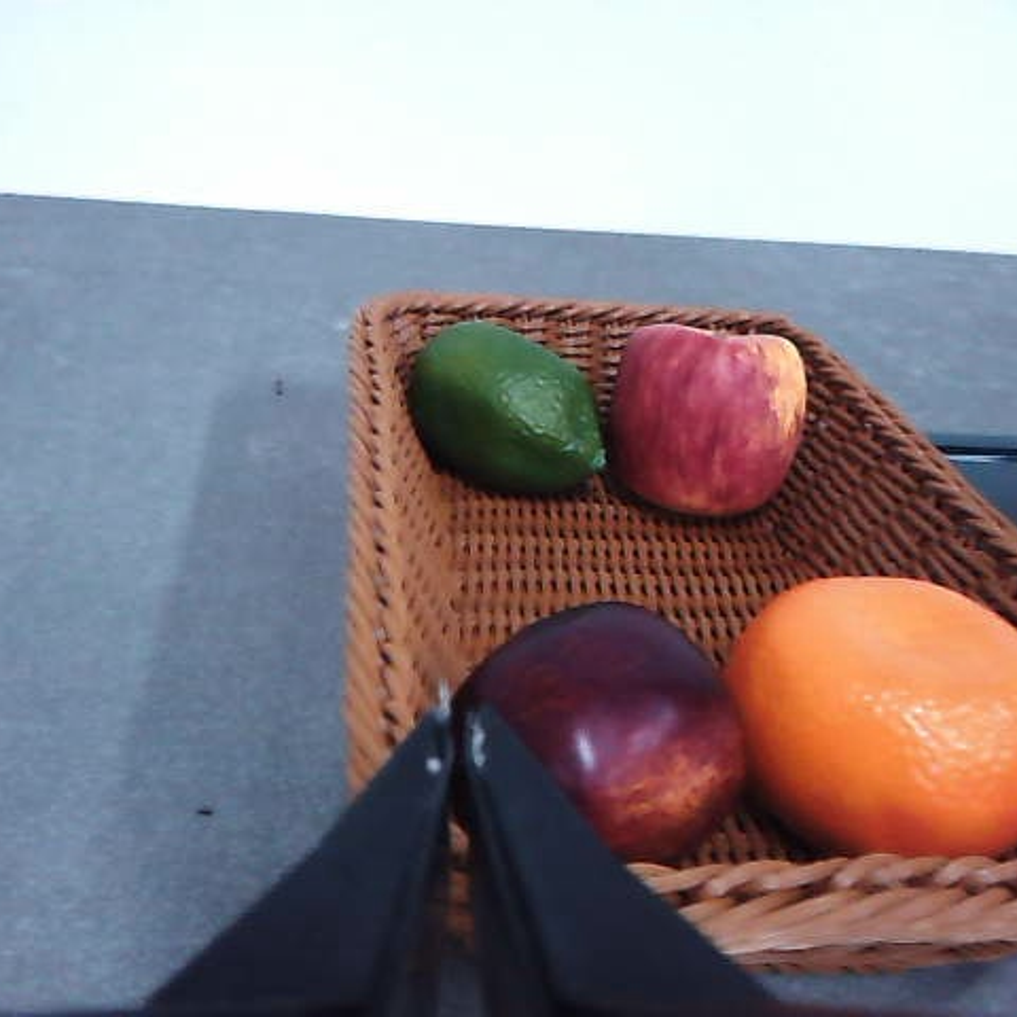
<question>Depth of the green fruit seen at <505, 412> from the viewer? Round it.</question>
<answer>Around 14 inches.</answer>
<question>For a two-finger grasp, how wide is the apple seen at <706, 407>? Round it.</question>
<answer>About 3 inches.</answer>
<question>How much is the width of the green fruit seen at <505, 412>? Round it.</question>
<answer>2 inches or so.</answer>
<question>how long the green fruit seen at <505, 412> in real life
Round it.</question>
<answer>It's about 3 inches long.</answer>
